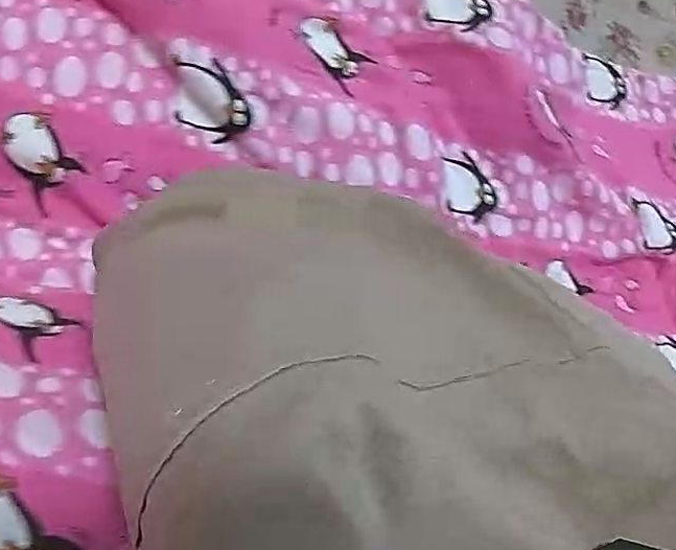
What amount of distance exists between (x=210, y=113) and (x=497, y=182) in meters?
0.207

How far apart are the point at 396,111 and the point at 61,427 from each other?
29.9 centimetres

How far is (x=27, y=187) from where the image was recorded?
1.077ft

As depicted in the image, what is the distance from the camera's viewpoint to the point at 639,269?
496 mm

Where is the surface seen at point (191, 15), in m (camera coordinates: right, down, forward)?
(-0.083, -0.156, 0.350)

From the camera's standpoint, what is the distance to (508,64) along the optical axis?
16.91 inches

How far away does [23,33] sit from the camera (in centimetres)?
32.4

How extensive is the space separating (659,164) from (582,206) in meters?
0.129

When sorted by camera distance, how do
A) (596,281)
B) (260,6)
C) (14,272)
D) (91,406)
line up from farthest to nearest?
(596,281) → (260,6) → (14,272) → (91,406)

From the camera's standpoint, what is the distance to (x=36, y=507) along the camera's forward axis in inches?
6.75

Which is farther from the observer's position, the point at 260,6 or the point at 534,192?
the point at 534,192

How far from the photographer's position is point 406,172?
0.418 meters

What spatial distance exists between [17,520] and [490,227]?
0.364 m

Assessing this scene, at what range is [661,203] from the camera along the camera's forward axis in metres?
0.509

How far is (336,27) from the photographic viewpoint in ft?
1.370

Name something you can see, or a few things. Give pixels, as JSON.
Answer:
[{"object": "folded beige jacket", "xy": [425, 442]}]

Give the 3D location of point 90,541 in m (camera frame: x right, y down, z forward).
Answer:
(-0.074, 0.076, 0.168)

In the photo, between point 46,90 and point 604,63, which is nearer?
point 46,90
